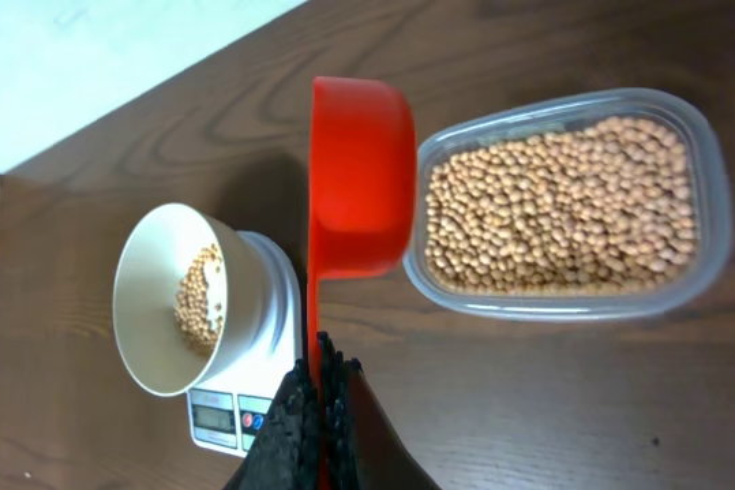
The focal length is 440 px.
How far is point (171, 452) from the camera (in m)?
0.519
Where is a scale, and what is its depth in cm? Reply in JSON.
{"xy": [231, 397], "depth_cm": 44.2}
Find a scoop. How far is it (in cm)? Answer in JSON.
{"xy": [362, 138], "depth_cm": 10.7}
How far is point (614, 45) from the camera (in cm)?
29.2
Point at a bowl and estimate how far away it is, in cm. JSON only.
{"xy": [567, 113], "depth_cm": 24.4}
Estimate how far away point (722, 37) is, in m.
0.260
